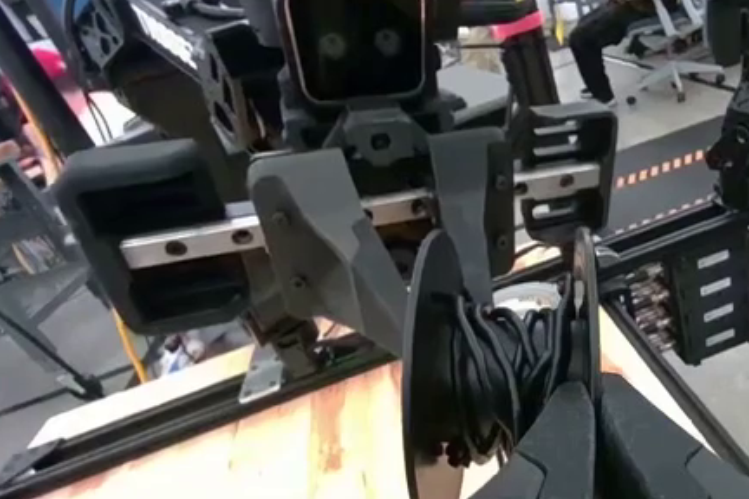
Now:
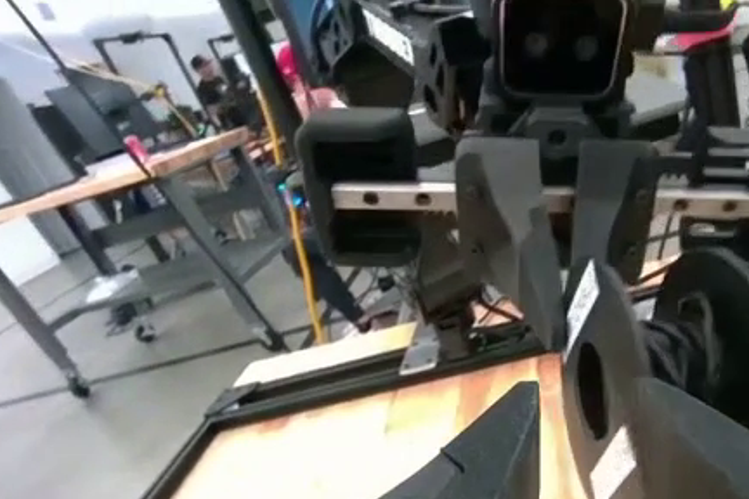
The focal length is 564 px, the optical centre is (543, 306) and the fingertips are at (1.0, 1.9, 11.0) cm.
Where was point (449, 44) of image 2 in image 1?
[228, 56]
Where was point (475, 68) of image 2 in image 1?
[269, 81]
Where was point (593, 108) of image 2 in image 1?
[411, 106]
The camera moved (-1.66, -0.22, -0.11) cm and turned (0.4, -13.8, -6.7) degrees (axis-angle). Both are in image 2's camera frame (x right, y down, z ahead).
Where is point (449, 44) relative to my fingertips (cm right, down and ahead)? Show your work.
In image 1: (228, 56)
Lens distortion: small
With the camera's turn undone = (228, 56) rotated by (-0.4, 13.8, 6.7) degrees = (415, 58)
Parallax in x = 415 − 449 = -34 px
Pixels from centre = 415 − 543 = -128 px
Depth = (focal length × move right − pixels from centre × move ahead) ÷ parallax = (564 × (-1.66) − (-128) × (-0.11)) ÷ (-34) = (-936.24 − 14.08) ÷ (-34) = -950.32 ÷ (-34) = 28.0 cm
Right of the camera = (x − centre x) × depth ÷ focal length = (449 − 543) × 28.0 ÷ 564 = -4.7 cm
Down from the camera = (y − centre y) × depth ÷ focal length = (44 − 306) × 28.0 ÷ 564 = -13.0 cm
Offset = (right, down, depth) − fingertips = (-4.7, -13.0, 28.0) − (1.0, 1.9, 11.0) = (-5.7, -14.9, 17.0) cm
Between the fingers? no
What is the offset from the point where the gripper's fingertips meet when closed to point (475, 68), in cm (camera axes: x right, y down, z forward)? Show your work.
In image 1: (269, 81)
Lens distortion: too large to triangulate
Depth by eye ≈ 29.9 cm
Right of the camera = (x − centre x) × depth ÷ focal length = (475 − 543) × 29.9 ÷ 564 = -3.6 cm
Down from the camera = (y − centre y) × depth ÷ focal length = (68 − 306) × 29.9 ÷ 564 = -12.6 cm
Offset = (right, down, depth) − fingertips = (-3.6, -12.6, 29.9) − (1.0, 1.9, 11.0) = (-4.6, -14.5, 18.9) cm
Between the fingers? no
